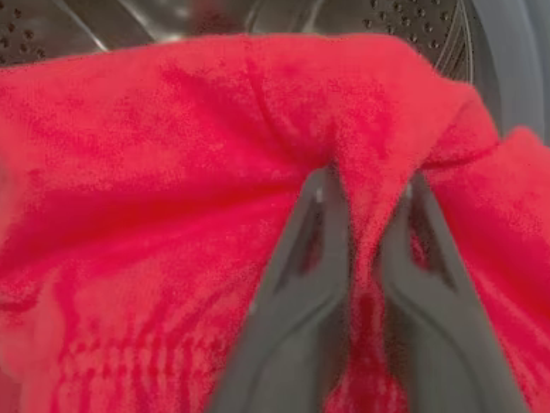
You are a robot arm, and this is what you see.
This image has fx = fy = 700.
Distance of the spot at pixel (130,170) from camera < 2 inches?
No.

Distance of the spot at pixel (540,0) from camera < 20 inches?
Yes.

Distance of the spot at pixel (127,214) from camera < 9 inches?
Yes.

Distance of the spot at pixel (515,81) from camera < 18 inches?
Yes.

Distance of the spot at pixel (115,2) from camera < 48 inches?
Yes.

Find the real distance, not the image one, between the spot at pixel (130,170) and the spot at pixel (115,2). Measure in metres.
0.497 metres.

